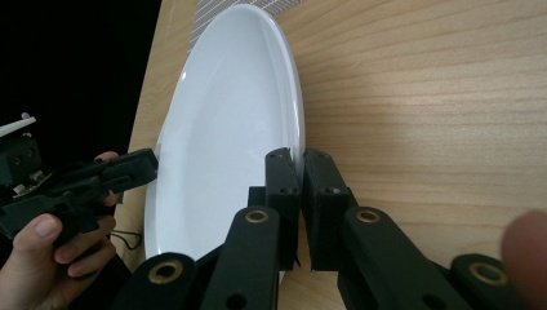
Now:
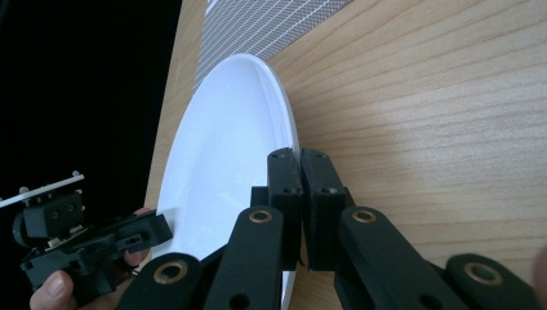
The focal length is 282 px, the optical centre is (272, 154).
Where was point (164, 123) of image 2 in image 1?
[153, 70]
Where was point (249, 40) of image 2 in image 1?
out of view
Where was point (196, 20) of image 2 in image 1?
out of view
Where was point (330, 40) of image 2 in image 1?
out of view
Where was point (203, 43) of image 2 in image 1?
out of view
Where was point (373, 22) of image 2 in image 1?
out of view
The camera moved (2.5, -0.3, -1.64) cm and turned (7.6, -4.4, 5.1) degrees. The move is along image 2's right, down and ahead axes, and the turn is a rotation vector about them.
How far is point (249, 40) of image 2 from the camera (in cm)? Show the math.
Same point in image 1: out of view, so can't triangulate
Estimated depth ≈ 26.5 cm
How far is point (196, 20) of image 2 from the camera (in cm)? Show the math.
Same point in image 1: out of view, so can't triangulate
Estimated depth ≈ 45.1 cm
